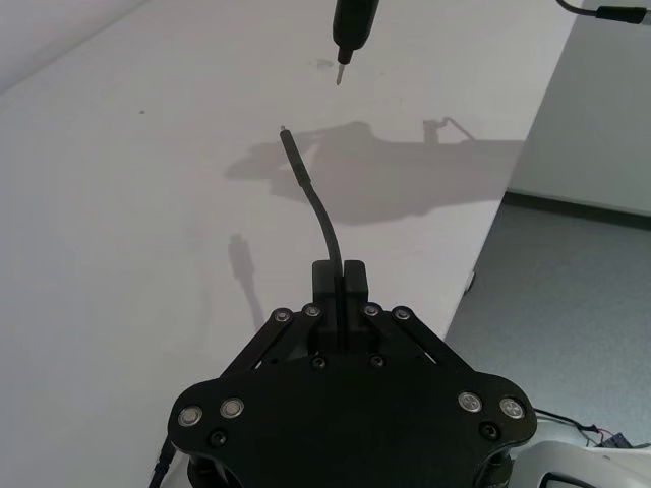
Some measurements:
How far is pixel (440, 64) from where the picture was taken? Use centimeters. It's roughly 45.4 centimeters from the lens.
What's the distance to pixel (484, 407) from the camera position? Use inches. 4.0 inches or so.
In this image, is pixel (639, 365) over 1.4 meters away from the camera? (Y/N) N
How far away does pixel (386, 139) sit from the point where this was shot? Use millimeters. About 373 millimeters.
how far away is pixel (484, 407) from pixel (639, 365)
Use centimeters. Looks like 124.8 centimeters.
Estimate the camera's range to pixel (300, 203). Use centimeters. That's 32.2 centimeters.
